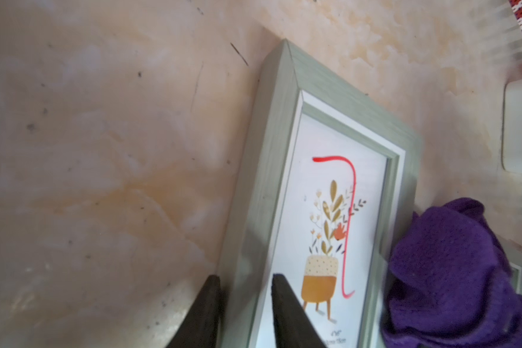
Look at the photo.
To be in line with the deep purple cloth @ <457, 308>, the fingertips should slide 12.2cm right.
